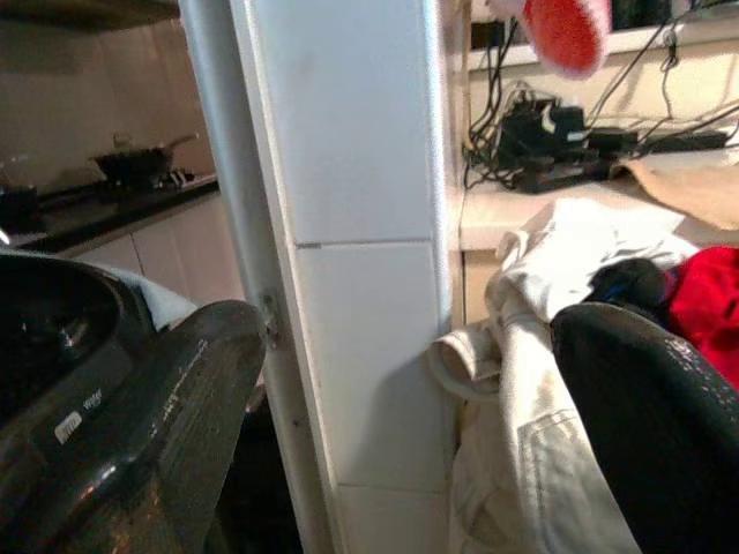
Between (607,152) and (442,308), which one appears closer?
(442,308)

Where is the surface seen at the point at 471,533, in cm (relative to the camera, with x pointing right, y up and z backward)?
(7.3, -19.6, -35.7)

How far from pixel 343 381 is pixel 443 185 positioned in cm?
21.6

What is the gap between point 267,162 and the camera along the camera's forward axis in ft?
1.235

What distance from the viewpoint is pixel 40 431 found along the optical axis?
0.838ft

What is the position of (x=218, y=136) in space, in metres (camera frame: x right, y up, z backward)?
(-0.126, 0.114, -0.374)

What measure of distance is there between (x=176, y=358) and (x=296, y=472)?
1.575ft

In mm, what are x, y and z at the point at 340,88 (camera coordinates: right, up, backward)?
(-27, 145, -355)

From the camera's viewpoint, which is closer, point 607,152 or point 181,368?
point 181,368

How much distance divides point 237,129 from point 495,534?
357 millimetres

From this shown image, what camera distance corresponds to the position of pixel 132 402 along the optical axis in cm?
6.3

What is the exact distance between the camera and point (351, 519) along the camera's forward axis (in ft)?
1.768

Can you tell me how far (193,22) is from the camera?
13.41 inches

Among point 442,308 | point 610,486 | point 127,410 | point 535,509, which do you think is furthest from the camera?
point 442,308

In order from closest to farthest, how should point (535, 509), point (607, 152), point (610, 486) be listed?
point (610, 486) < point (535, 509) < point (607, 152)

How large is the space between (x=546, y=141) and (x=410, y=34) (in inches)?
25.71

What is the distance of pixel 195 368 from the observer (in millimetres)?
70

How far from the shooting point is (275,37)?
13.60 inches

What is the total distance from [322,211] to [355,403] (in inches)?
7.87

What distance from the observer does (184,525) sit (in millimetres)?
66

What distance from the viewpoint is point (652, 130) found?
93.5 cm

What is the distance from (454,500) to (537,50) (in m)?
0.432
